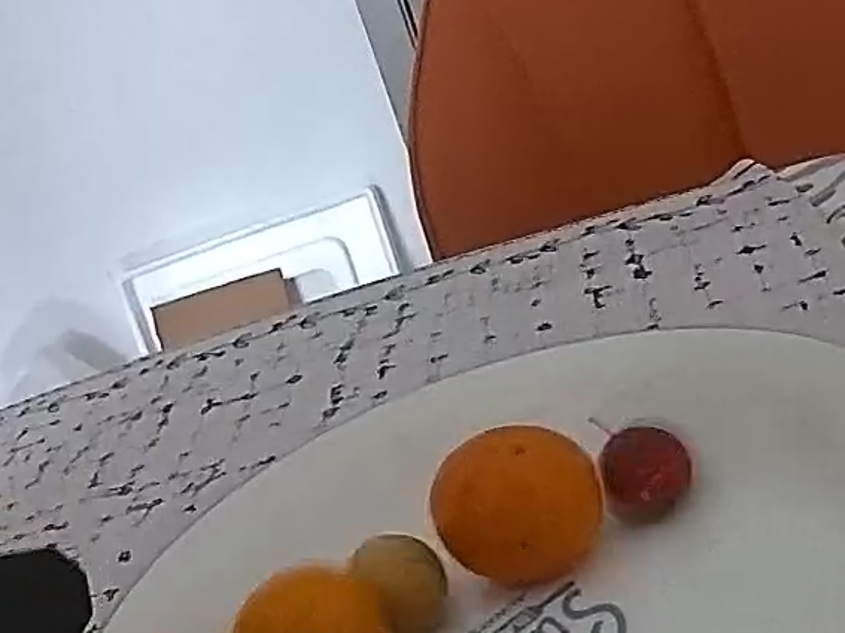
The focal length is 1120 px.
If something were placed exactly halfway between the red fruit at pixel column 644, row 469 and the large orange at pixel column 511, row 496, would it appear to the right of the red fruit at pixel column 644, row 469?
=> No
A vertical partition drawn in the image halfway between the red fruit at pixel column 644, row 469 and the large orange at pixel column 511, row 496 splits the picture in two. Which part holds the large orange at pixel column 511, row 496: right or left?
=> Left
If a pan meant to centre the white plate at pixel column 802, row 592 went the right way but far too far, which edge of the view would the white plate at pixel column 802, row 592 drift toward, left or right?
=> Left
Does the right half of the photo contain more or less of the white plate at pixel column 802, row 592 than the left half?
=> More
